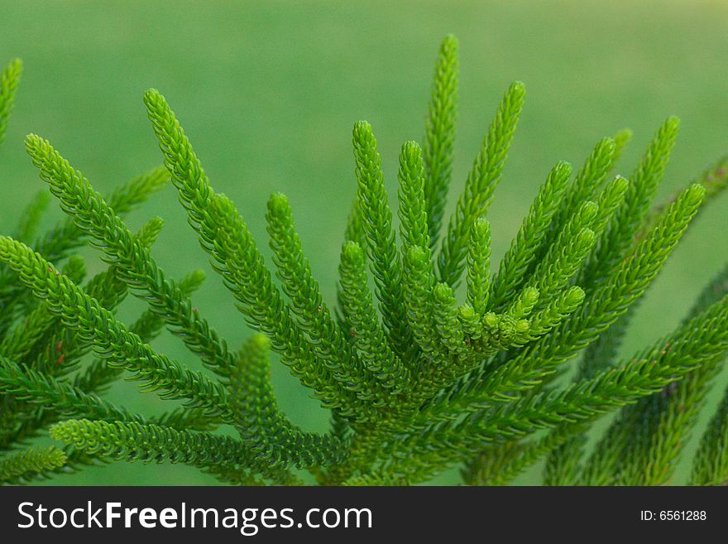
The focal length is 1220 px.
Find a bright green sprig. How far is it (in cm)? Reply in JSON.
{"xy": [238, 256], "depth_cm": 38.6}
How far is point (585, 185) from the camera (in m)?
0.436
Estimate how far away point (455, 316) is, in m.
0.384
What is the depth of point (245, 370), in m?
0.362
